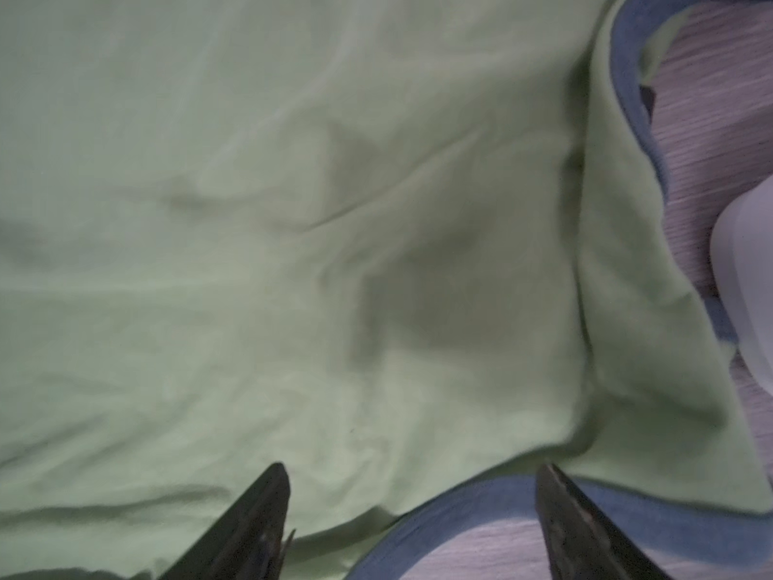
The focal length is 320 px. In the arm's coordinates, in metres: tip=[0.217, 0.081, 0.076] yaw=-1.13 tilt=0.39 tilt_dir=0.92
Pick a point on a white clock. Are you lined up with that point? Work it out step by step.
White clock: at (770, 234)
Spot straight below the gripper: (438, 385)
Offset right in the image ≈ 0.112 m
Offset up in the image ≈ 0.067 m
Image right, in the arm's axes = (cos(yaw), sin(yaw)) = (cos(-1.13), sin(-1.13)) = (0.427, -0.904)
Image up, in the arm's axes = (-sin(yaw), cos(yaw)) = (0.904, 0.427)
Move = offset right × image right + offset up × image up = 0.112 × (0.427, -0.904) + 0.067 × (0.904, 0.427) = (0.108, -0.073) m
Goal = tip + move = (0.217, 0.081) + (0.108, -0.073) = (0.325, 0.008) m
Distance to move = √(0.108² + (-0.073)²) = 0.130 m
Lined up (within 0.02 m)? 0.130 ≥ 0.02, so no
